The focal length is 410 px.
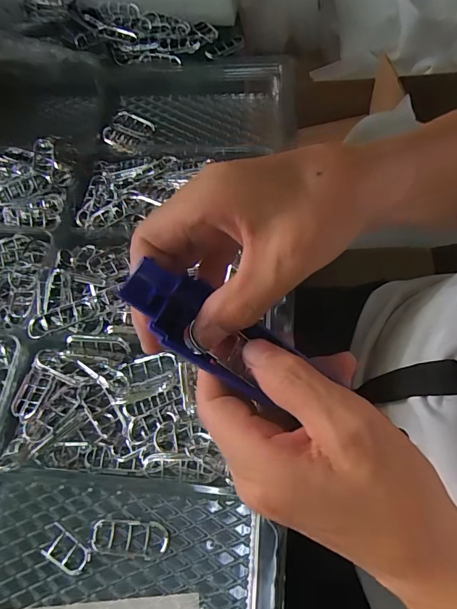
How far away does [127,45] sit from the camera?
0.51 metres

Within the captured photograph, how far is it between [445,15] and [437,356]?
3.225 feet

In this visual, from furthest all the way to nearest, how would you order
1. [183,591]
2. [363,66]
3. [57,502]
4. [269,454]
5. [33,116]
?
[363,66]
[33,116]
[57,502]
[183,591]
[269,454]

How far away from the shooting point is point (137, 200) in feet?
1.32

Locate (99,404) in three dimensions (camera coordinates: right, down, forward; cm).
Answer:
(-10.4, 8.0, 33.0)

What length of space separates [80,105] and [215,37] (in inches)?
7.29

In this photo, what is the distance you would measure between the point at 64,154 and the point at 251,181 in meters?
0.32

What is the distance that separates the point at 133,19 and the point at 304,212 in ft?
1.60

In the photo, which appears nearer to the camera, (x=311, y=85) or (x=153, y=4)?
(x=153, y=4)

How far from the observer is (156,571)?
0.28 meters

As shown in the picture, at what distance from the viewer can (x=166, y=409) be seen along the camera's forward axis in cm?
31.5

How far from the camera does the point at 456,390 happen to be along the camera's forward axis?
29.3cm

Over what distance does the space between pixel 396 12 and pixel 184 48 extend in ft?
2.31

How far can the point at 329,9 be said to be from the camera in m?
1.05

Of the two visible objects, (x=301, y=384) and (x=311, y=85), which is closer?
(x=301, y=384)

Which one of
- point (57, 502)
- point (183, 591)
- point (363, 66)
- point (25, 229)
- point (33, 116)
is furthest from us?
point (363, 66)

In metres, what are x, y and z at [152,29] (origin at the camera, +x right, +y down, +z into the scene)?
(-0.097, -0.348, 0.523)

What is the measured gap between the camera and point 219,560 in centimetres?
27.8

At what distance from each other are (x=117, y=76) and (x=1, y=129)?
0.529ft

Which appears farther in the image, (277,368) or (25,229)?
(25,229)

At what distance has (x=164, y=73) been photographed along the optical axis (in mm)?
477

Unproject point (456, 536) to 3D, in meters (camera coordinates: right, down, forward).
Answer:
(0.099, 0.101, 0.179)

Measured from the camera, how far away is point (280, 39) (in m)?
1.17
